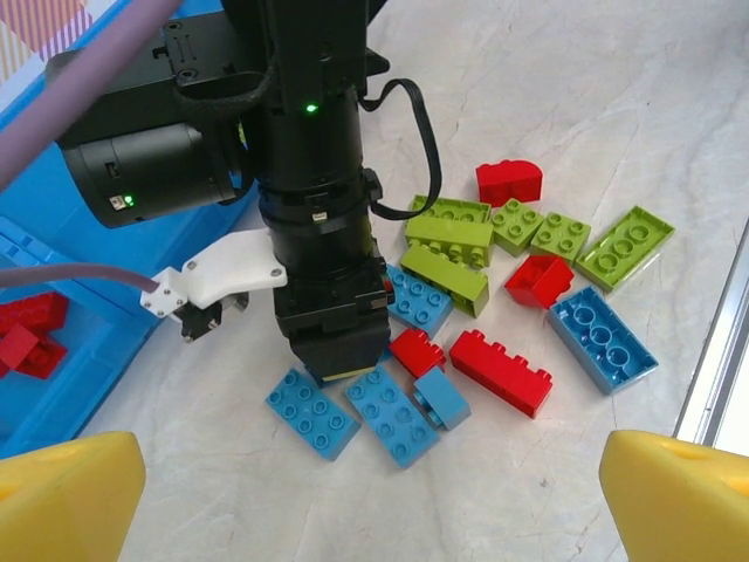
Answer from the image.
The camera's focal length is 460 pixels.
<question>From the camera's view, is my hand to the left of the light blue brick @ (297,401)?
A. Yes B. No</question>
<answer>B</answer>
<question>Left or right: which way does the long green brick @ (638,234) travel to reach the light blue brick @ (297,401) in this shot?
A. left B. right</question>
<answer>A</answer>
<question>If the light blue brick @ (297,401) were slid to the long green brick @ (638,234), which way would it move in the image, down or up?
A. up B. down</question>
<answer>A</answer>
